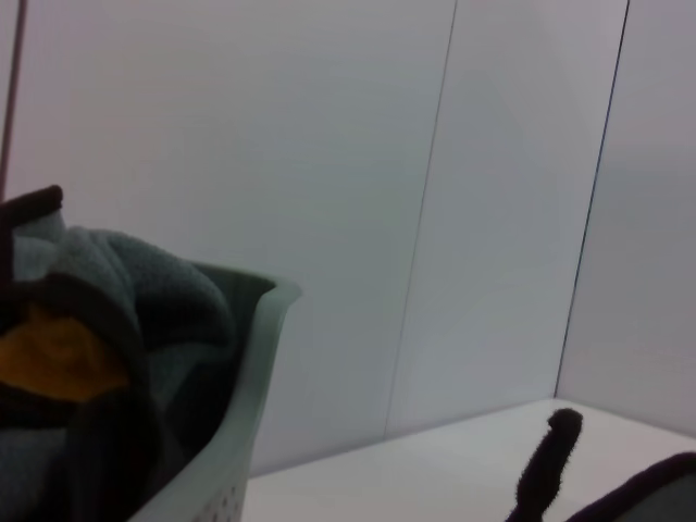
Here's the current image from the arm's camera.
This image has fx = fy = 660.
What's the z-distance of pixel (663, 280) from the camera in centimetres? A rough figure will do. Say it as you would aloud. Eighty-eight centimetres.
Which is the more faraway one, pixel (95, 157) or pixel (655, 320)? Pixel (655, 320).
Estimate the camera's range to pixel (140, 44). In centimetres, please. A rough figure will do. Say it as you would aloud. Forty-four centimetres.
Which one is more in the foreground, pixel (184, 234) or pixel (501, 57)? Pixel (184, 234).
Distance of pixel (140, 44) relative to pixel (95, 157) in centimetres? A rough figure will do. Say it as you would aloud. Eight centimetres.
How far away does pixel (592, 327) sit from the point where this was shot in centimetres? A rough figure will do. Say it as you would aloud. Ninety-three centimetres.
